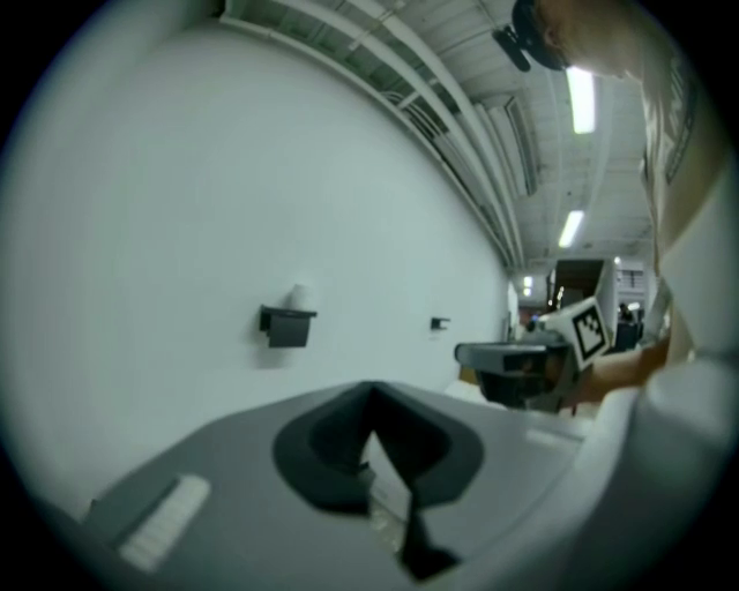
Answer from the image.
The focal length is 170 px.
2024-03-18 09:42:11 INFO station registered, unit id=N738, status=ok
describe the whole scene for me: it's an indoor space with a long white wall on the left that has small black fixtures mounted on it, and pipes and bright lights run along the ceiling. a dark gripper sits over a grey surface at the bottom, with a white brush-like item off to the left. on the right, a person in a light shirt is holding a device with a square black and white marker.
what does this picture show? a fisheye view of a dark gripper over a grey surface next to a plain white wall, with a person on the right holding a device that has a black and white marker on it.
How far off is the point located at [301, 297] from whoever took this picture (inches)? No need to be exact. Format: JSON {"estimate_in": 22}
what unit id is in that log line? N738
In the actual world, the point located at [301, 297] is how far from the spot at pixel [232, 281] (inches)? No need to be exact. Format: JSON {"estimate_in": 9}
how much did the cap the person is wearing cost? can't tell from the photo
